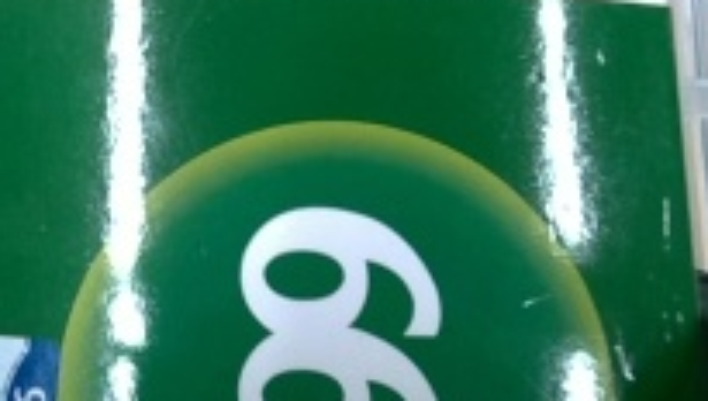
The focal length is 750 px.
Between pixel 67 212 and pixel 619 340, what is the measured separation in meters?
0.057

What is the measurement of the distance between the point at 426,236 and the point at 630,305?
0.022m

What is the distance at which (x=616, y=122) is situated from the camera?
0.275 ft

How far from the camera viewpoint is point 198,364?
7.1 cm

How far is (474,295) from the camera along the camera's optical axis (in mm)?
77

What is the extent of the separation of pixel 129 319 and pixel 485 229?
0.121 feet

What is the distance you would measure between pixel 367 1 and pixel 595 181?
3.0 centimetres

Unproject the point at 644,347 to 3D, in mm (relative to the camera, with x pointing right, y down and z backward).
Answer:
(29, 15, -80)

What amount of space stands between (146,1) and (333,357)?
0.041m

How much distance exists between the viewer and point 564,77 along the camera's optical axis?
0.274 feet

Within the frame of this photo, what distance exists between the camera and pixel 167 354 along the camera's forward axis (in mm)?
71

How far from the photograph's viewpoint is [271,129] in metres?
0.077

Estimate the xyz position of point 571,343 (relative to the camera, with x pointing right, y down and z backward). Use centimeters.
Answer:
(2.1, 1.4, -7.8)

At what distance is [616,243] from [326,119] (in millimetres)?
32

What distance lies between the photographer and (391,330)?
0.075m

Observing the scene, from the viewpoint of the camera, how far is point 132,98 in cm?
7.5

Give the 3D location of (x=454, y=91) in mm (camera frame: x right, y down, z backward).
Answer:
(10, -11, -81)

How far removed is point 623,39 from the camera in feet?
0.281
